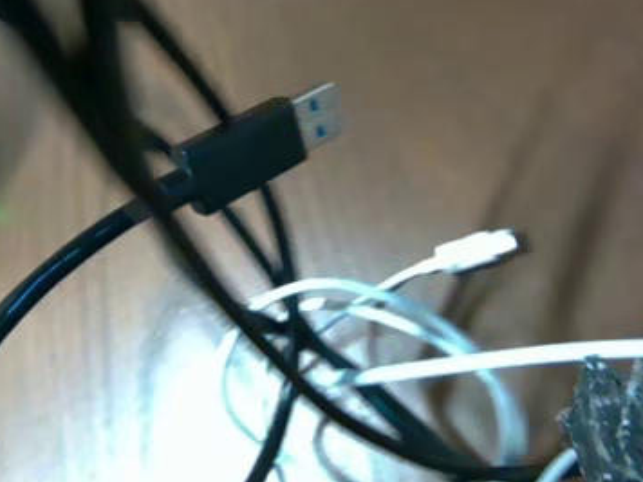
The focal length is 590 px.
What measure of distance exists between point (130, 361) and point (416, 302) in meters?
0.125

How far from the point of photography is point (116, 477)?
0.232m

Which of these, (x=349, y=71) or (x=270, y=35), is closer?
(x=349, y=71)

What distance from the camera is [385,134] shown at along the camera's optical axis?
0.749ft

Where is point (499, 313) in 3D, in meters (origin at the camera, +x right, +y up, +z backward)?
(0.056, -0.023, -0.194)

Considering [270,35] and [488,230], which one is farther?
[270,35]

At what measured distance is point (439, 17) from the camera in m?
0.234

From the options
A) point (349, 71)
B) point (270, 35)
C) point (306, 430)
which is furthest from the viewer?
point (270, 35)

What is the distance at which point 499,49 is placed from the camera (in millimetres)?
220

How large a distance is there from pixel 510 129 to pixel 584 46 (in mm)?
37

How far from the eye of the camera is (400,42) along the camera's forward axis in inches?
9.35

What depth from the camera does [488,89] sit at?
217 mm

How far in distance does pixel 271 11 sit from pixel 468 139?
0.386ft

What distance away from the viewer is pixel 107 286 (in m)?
0.263

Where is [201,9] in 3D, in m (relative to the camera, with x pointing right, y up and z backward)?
(-0.061, 0.117, -0.290)

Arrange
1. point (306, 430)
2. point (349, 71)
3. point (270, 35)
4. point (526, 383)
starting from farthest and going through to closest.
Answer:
point (270, 35)
point (349, 71)
point (306, 430)
point (526, 383)

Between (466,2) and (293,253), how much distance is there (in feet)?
0.388

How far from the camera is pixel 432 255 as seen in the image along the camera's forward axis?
0.683ft

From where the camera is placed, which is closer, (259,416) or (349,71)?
(259,416)

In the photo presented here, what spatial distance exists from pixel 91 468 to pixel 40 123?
0.191 m

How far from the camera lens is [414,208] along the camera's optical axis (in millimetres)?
216

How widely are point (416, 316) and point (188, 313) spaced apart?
0.312 feet

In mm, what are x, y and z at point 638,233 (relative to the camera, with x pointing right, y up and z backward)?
(95, 2, -186)
